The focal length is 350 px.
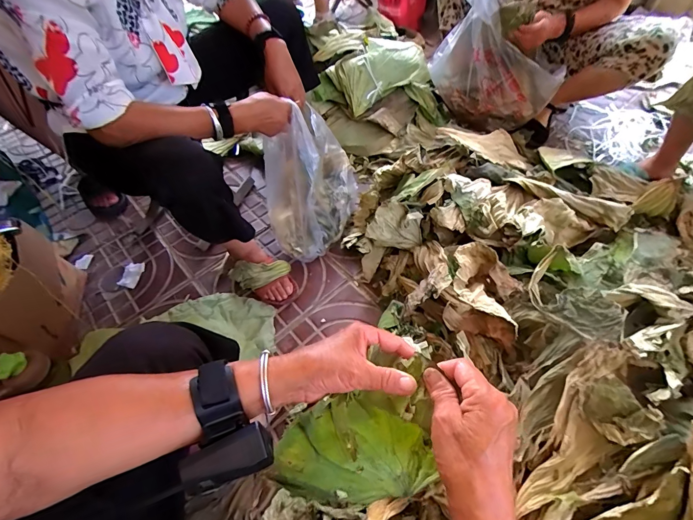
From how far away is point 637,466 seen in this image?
0.467 m

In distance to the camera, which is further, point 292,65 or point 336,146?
point 336,146

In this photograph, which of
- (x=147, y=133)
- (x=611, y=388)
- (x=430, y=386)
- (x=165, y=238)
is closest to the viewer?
(x=430, y=386)

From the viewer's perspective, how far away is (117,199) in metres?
1.098

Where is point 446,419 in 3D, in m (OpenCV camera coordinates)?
(0.077, 0.122, 0.266)

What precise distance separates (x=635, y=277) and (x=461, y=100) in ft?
2.498

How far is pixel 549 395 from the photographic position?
579mm

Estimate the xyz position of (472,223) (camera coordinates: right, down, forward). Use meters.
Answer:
(0.296, -0.087, 0.815)

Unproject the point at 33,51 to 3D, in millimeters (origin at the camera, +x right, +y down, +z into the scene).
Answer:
(-440, -293, 487)

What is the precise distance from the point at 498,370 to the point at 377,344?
1.472 feet

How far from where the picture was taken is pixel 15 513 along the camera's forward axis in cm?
26.1

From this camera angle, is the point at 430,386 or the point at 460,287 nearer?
the point at 430,386

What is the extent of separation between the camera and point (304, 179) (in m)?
0.799

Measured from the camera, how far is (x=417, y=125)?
1177 mm

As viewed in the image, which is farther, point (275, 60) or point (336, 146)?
point (336, 146)

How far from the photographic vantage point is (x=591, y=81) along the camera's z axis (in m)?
0.973

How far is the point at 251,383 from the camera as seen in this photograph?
0.989 ft

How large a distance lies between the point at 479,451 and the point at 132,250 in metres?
1.073

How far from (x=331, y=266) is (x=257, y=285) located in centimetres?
19.8

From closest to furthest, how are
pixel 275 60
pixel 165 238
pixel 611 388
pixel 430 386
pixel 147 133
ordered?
pixel 430 386
pixel 611 388
pixel 147 133
pixel 275 60
pixel 165 238

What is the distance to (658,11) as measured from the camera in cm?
136.8

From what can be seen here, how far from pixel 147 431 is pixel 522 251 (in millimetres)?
774

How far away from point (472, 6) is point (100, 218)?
1289 mm
